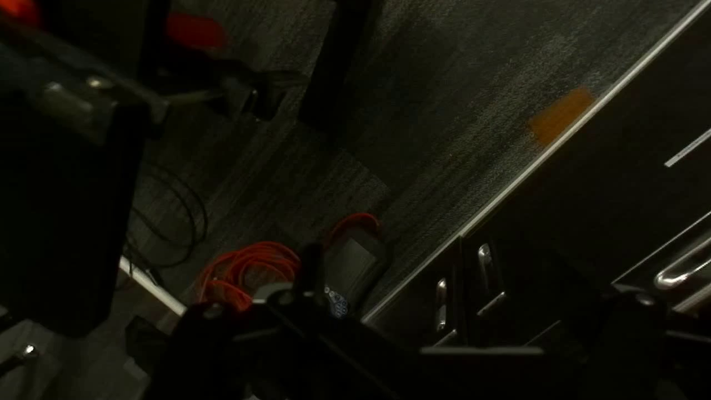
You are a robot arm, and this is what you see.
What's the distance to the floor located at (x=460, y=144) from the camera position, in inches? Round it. Its depth is about 39 inches.
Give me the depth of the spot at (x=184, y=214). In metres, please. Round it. The spot at (x=184, y=214) sits about 1.26 metres away.
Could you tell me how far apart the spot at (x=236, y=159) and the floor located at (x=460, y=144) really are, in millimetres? Estimated: 610 millimetres.
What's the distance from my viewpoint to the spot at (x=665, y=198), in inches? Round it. Somewhere near 17 inches.
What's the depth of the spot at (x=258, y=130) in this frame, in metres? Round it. Maybe 1.10 metres.
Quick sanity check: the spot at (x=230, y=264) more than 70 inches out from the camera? No
